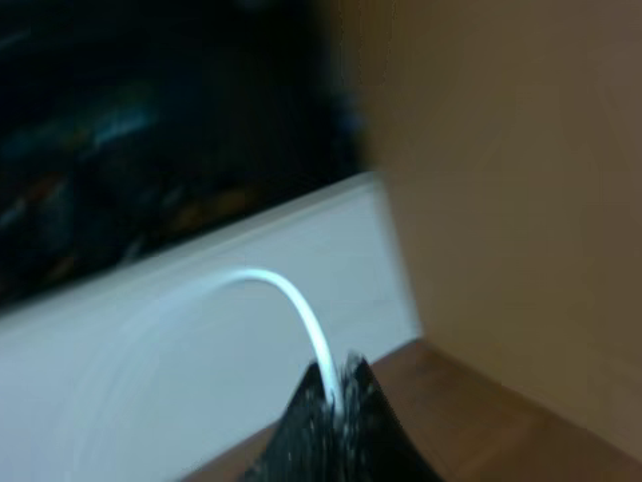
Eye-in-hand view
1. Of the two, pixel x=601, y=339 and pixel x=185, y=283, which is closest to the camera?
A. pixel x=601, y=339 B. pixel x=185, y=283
A.
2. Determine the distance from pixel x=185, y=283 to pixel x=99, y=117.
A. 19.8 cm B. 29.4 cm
B.
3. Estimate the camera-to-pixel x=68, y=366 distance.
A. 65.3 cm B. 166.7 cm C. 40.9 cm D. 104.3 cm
A.
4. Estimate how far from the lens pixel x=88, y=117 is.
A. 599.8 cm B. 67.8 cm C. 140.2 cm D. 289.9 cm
B.
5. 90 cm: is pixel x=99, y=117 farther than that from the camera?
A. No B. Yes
A.
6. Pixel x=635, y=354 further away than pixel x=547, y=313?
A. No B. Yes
A.
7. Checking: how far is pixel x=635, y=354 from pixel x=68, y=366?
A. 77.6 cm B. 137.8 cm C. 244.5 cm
A.
